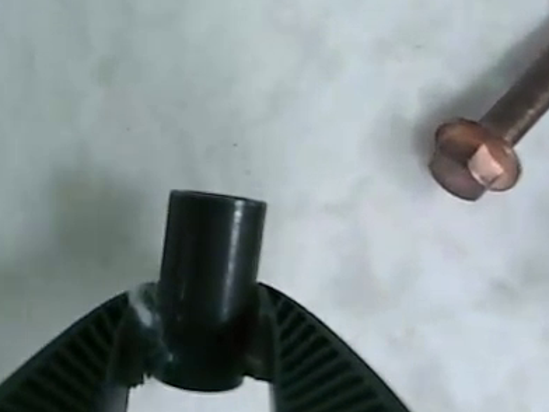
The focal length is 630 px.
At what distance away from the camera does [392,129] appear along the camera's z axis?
0.470 feet

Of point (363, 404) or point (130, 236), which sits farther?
point (130, 236)

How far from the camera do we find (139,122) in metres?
0.131

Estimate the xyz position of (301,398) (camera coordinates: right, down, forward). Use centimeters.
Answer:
(0.4, 3.0, 9.8)

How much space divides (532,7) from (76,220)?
0.371ft

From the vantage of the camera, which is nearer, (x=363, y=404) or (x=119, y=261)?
(x=363, y=404)

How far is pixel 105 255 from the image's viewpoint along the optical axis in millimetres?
128

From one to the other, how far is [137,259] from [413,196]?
6.2cm

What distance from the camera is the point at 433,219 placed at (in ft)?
0.475

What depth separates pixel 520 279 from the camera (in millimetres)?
149

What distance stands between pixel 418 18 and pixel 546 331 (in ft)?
0.250

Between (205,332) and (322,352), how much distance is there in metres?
0.021

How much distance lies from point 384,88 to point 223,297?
6.2 centimetres

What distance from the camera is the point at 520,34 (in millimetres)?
150

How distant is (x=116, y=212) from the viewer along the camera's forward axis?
0.129 metres

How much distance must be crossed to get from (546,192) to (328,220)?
51 mm

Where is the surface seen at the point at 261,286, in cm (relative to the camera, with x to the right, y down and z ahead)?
(-0.3, 1.6, 12.4)

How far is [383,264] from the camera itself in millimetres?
142

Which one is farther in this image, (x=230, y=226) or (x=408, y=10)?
(x=408, y=10)

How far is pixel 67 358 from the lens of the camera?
103mm

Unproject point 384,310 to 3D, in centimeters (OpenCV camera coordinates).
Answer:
(2.4, 2.3, 14.1)
